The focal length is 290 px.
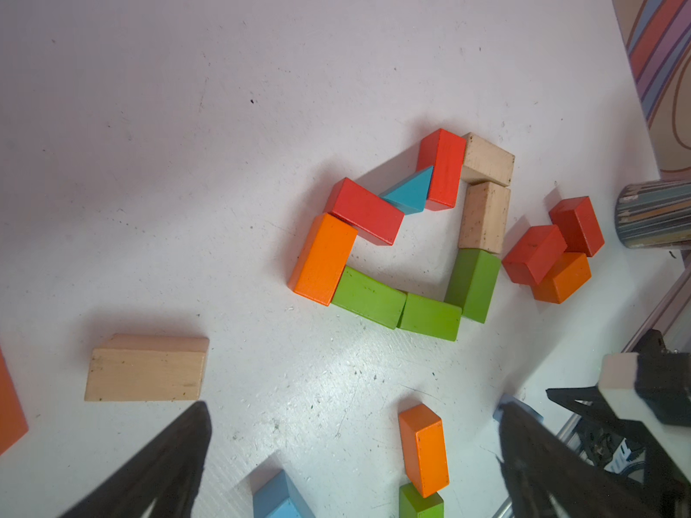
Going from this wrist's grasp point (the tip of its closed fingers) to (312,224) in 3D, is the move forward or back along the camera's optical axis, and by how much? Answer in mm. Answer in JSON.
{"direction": "forward", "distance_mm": 131}

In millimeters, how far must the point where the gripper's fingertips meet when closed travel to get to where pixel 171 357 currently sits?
138

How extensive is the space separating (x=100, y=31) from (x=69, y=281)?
0.151 m

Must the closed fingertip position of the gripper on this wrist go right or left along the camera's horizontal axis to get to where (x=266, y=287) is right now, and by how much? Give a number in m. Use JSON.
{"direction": "left", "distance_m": 0.063}

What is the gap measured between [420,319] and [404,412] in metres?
0.092

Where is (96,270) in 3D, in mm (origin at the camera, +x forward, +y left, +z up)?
(190, 161, -7)

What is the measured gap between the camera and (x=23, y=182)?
0.177m

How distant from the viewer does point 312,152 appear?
23.6cm

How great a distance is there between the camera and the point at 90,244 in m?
0.189

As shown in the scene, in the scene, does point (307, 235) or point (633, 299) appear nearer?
point (307, 235)

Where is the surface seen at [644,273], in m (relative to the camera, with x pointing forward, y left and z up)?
(0.402, -0.423, -0.019)

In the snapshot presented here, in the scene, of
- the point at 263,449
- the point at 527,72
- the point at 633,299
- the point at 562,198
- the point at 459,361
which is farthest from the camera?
the point at 633,299

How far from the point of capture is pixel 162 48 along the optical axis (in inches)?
7.80

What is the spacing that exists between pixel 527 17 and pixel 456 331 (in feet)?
1.093

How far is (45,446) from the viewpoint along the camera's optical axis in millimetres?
185

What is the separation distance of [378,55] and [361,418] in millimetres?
300

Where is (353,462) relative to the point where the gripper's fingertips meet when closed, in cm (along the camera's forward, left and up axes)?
(16.1, -0.5, -11.8)

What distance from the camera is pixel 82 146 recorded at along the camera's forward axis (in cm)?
18.5

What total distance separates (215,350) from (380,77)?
0.252 metres

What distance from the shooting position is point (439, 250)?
28.2 cm

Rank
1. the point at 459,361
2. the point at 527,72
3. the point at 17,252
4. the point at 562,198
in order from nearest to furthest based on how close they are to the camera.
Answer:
1. the point at 17,252
2. the point at 459,361
3. the point at 527,72
4. the point at 562,198

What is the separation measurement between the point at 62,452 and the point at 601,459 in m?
0.560

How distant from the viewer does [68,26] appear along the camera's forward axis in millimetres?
181

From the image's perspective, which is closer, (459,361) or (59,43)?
(59,43)

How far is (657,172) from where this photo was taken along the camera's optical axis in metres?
0.407

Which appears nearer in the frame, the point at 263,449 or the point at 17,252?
the point at 17,252

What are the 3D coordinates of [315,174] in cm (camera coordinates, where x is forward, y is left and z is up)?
(23.7, 2.4, 6.5)
